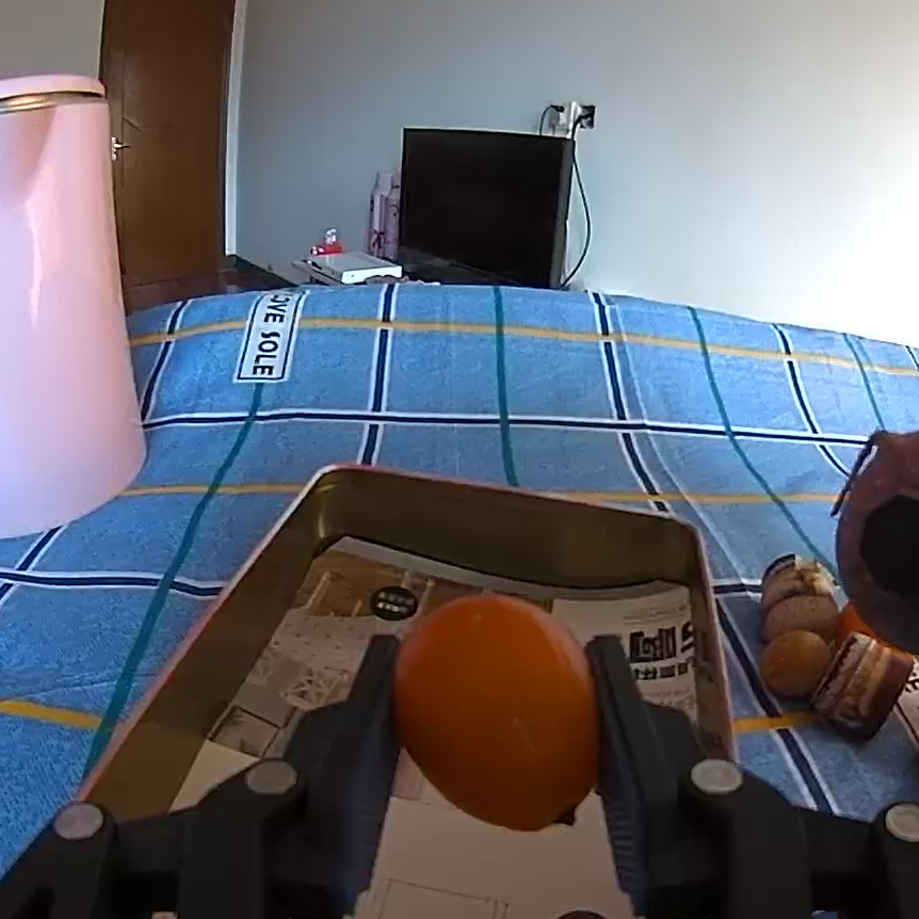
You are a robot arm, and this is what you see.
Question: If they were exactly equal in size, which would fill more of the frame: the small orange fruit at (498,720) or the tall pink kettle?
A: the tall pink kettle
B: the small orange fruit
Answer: B

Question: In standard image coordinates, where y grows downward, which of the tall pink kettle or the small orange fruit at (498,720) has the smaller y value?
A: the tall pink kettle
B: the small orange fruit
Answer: A

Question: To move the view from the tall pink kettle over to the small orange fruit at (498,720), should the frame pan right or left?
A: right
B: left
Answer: A

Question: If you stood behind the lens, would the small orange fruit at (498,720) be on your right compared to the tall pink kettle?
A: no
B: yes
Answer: B

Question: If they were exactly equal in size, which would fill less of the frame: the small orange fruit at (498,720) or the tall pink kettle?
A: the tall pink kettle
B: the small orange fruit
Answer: A

